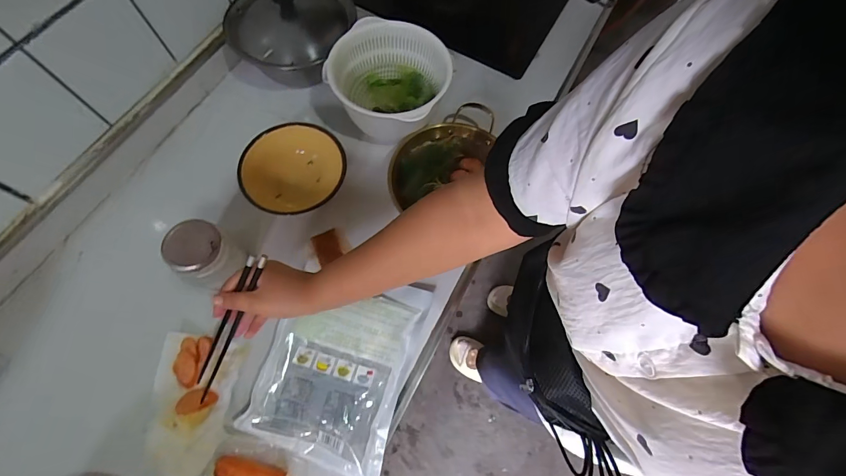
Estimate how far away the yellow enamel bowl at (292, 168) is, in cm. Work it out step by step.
Opposite edges: (237, 168), (346, 168)
Physical span ≈ 18.6 cm
Apparent span = 346 − 237 = 109 px
Focal length ≈ 370 px
Depth = focal length × physical span ÷ apparent span = 370 × 18.6 ÷ 109 = 63.1 cm
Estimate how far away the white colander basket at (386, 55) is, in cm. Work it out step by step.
Opposite edges: (351, 120), (436, 36)
Physical span ≈ 21.7 cm
Apparent span = √((436 − 351)² + (120 − 36)²) = 120 px
Depth = focal length × physical span ÷ apparent span = 370 × 21.7 ÷ 120 = 66.9 cm
